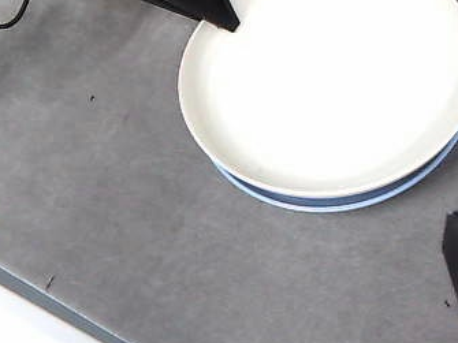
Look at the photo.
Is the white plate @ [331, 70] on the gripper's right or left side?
Right.

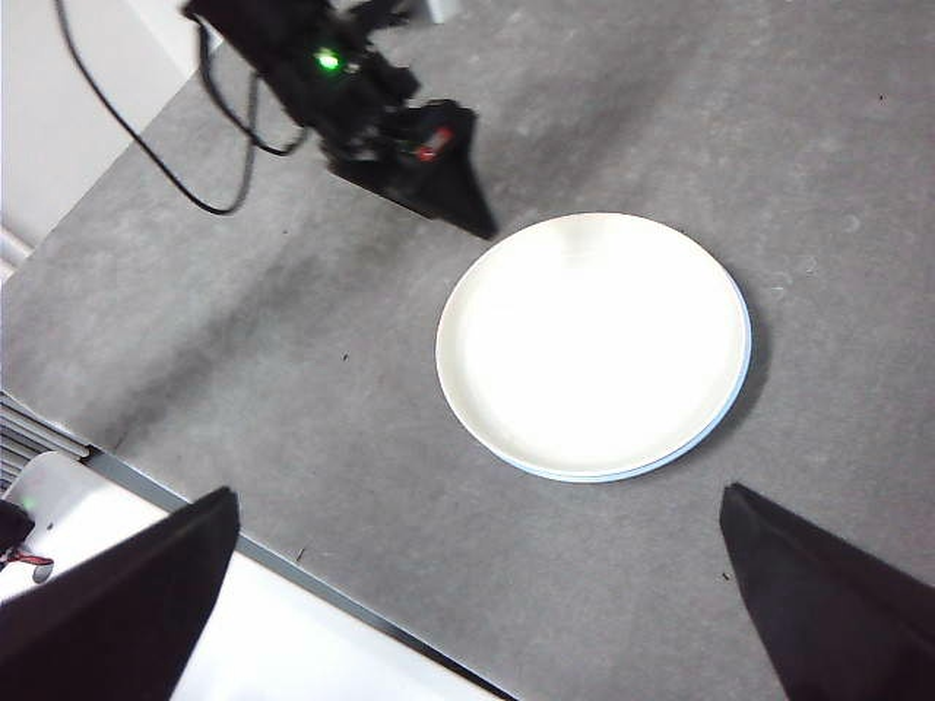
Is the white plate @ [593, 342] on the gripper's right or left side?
Right.

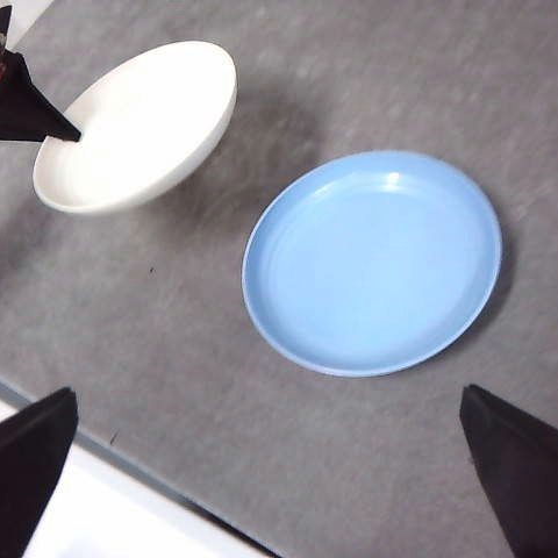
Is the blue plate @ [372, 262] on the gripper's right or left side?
Right.

